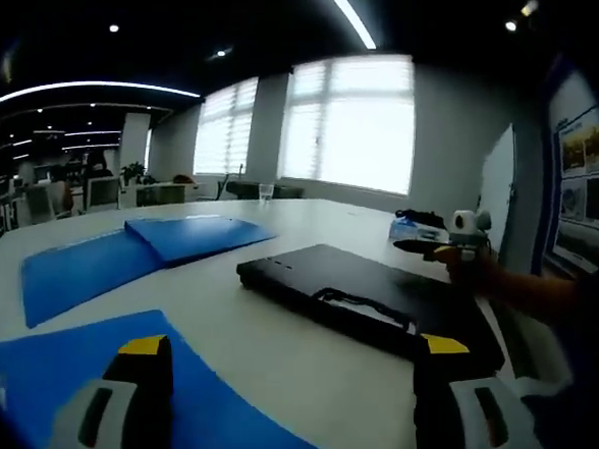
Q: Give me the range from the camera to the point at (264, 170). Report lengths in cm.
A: About 323.8 cm
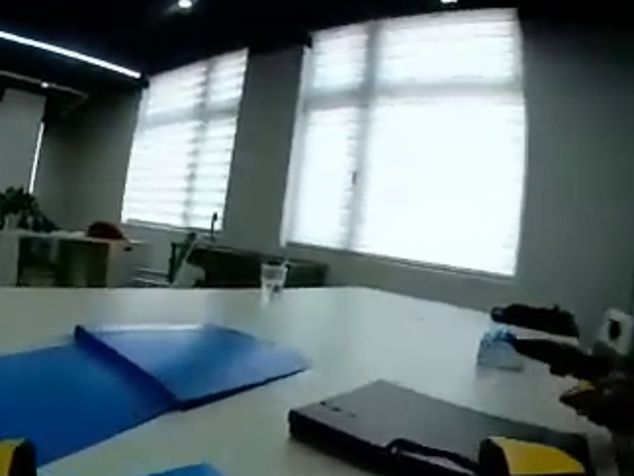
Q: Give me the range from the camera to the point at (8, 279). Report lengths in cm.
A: About 252.2 cm
